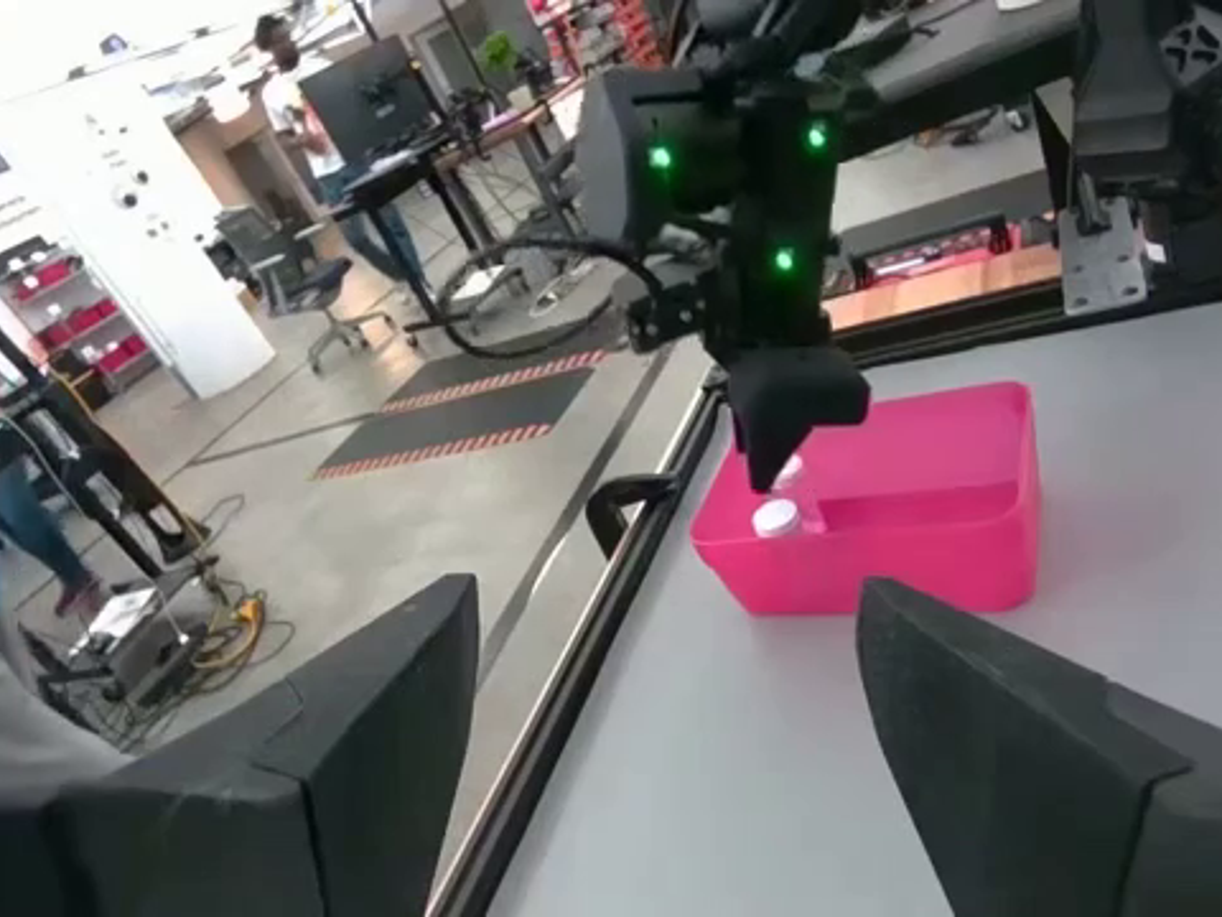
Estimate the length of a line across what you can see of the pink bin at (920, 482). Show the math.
True size ~ 19.0 cm
Edge pixels: (705, 501), (1039, 496)
Apparent size = sqrt((1039 - 705)**2 + (501 - 496)**2) = 334 px
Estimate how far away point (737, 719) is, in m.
0.45
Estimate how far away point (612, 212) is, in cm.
38.8
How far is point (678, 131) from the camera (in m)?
0.37
